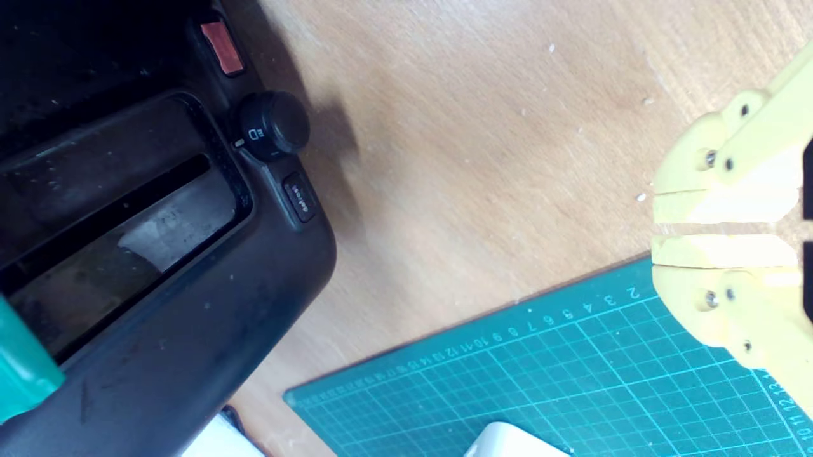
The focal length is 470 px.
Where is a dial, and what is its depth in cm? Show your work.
Location: (273, 125)
Edge pixels: (263, 92), (284, 157)
Span in the image = √((284 - 263)² + (157 - 92)²) = 68 px
Actual span ≈ 3.7 cm
Depth = focal length × actual span / span in the image = 470 × 3.7 / 68 = 25.6 cm
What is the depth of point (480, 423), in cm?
42.4
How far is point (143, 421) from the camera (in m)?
0.208
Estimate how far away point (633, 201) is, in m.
0.271
